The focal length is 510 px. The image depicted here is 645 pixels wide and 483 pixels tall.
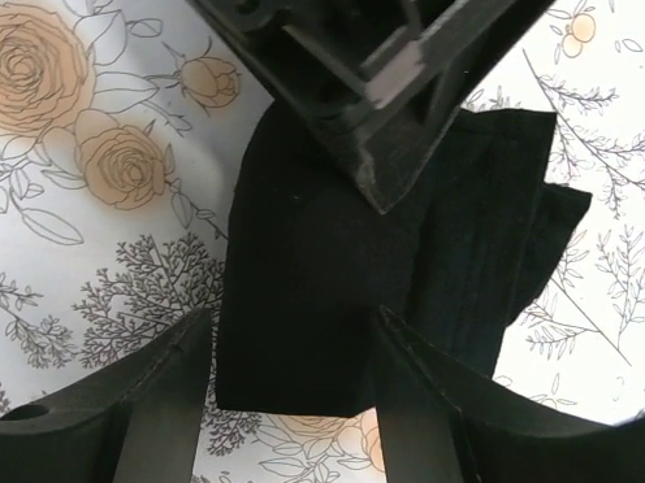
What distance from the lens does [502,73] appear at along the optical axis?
0.616 feet

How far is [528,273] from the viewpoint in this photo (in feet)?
0.593

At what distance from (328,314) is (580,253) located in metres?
0.112

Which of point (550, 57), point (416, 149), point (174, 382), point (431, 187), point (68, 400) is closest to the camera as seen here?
point (68, 400)

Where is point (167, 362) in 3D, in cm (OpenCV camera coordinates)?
(-3.1, 2.4, 9.9)

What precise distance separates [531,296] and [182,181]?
0.128m

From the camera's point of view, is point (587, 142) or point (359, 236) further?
point (587, 142)

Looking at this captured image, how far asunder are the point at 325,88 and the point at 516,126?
0.347 feet

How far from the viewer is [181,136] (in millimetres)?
166

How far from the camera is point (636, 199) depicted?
20.9 centimetres

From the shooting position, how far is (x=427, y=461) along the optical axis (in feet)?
0.283

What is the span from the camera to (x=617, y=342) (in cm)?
21.7

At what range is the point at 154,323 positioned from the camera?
173mm

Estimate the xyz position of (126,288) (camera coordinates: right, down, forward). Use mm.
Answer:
(-66, 16, 169)

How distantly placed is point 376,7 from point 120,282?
13.4 cm

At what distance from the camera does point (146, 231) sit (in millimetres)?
168

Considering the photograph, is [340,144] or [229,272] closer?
[340,144]

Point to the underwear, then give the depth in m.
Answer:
(294,313), 0.159 m
